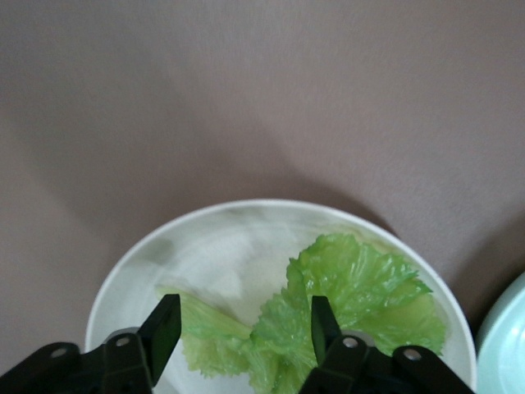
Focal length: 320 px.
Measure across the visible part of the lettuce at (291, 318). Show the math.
Real size ≈ 14.9 cm
Edges: (184, 348), (423, 283)
Size in the image = √((423 − 184)² + (348 − 283)²) = 248 px
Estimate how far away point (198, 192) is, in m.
0.191
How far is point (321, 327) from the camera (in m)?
0.131
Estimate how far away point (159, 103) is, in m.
0.180
